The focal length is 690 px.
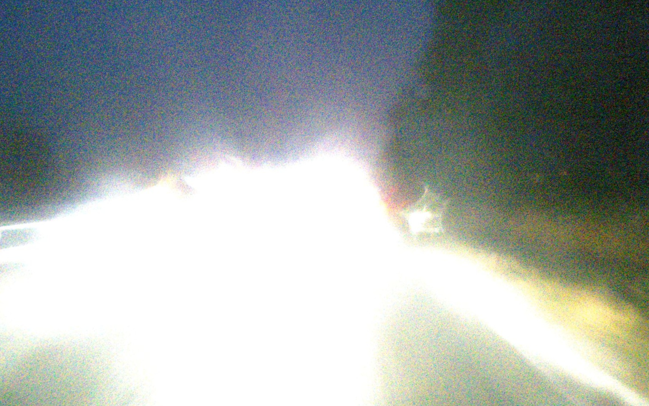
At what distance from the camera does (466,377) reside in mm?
5948

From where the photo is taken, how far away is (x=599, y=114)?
20913 millimetres

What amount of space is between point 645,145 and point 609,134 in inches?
162

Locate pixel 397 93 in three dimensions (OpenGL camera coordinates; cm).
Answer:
(641, 910, -6012)

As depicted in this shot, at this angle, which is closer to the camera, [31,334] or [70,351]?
[70,351]

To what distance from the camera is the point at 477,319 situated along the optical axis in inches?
334

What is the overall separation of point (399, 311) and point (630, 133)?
46.3 feet

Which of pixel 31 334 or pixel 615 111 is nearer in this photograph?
pixel 31 334

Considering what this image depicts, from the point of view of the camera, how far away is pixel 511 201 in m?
30.1

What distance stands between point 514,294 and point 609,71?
1425cm

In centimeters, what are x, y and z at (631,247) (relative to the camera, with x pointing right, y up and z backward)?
(795, -111, -1750)

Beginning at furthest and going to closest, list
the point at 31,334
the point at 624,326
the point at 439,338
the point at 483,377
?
1. the point at 31,334
2. the point at 439,338
3. the point at 624,326
4. the point at 483,377

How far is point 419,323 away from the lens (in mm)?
8006

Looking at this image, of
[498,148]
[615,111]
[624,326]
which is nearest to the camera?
[624,326]

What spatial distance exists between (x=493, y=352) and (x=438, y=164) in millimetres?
48974

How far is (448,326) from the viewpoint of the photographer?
330 inches

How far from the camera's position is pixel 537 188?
26.4 meters

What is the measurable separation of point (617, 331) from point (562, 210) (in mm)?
17545

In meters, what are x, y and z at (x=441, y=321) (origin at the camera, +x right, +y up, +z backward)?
(1.40, -1.35, -8.26)

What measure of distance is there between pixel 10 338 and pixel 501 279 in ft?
22.9

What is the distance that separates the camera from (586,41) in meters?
20.4

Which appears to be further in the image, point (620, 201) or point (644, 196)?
point (620, 201)

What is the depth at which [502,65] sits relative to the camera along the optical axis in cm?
3664
